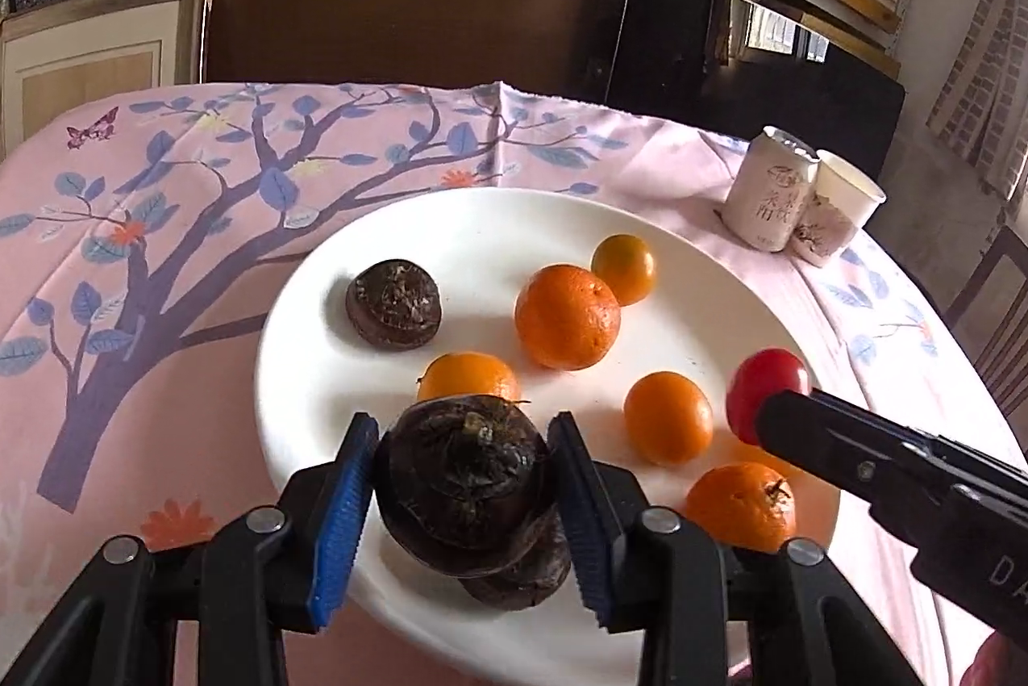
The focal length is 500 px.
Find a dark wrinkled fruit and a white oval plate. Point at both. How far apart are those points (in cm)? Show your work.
Dark wrinkled fruit: at (393, 299), depth ≈ 20.6 cm
White oval plate: at (478, 241), depth ≈ 26.6 cm
Gap across the image ≈ 4.9 cm
Depth gap = 26.6 - 20.6 = 6.0 cm
Distance = √(gap across the image² + depth gap²) = √(4.9² + 6.0²) = 7.7 cm
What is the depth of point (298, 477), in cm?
9.4
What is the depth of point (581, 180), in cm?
37.2
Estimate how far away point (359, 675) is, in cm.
12.2
